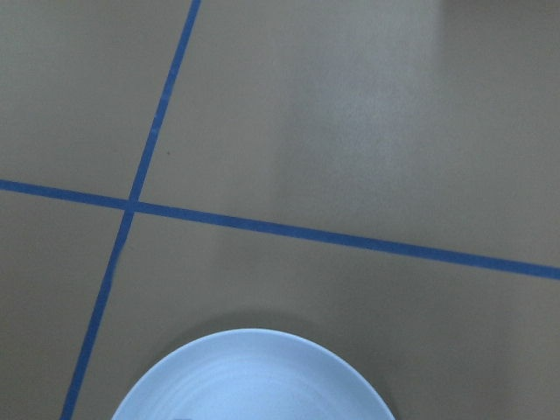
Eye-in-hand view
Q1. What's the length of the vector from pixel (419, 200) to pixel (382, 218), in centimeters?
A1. About 3.6 centimeters.

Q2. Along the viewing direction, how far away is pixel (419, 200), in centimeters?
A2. About 35.6 centimeters.

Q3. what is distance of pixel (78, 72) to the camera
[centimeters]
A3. About 42.8 centimeters.

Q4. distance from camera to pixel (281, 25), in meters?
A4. About 0.421 meters.

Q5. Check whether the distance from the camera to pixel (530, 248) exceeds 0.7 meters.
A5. No.

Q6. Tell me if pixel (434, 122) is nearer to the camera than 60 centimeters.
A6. Yes.

